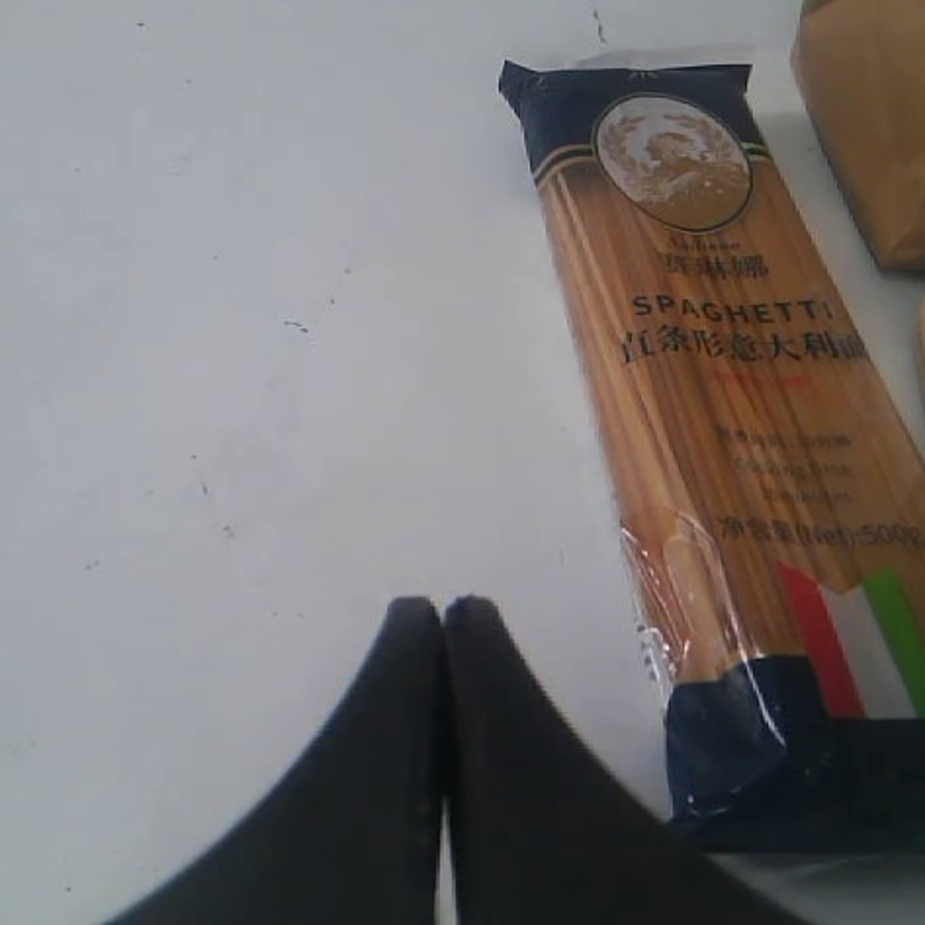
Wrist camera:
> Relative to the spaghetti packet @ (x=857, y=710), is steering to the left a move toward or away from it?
away from
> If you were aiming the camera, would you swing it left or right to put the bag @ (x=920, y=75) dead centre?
right
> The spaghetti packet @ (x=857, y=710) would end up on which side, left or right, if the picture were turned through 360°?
right
